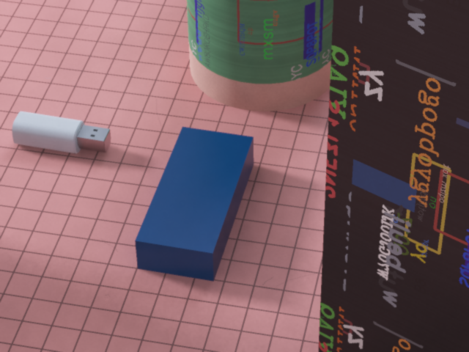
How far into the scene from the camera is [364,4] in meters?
0.343

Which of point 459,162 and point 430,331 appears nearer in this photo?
point 459,162

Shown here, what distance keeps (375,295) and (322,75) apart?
175mm

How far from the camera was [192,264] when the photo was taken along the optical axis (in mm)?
486

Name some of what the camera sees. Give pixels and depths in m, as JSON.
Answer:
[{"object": "plug", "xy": [58, 133], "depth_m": 0.538}]

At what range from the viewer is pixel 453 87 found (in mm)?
340

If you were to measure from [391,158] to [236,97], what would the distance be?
0.199m

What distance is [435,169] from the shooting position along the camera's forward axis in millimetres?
361

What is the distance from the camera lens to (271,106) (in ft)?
1.843

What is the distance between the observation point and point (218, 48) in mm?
549

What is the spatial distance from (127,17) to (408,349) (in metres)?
0.263

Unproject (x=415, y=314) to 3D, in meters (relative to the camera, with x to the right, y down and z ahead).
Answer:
(0.056, 0.042, 0.402)

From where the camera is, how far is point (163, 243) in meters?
0.484

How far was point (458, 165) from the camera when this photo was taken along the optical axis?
1.164 ft

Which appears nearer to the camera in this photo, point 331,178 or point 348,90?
point 348,90

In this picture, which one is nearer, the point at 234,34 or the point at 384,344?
the point at 384,344

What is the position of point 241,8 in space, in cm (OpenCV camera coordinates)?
(0.3, -6.8, 52.9)

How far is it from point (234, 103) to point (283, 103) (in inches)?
0.85
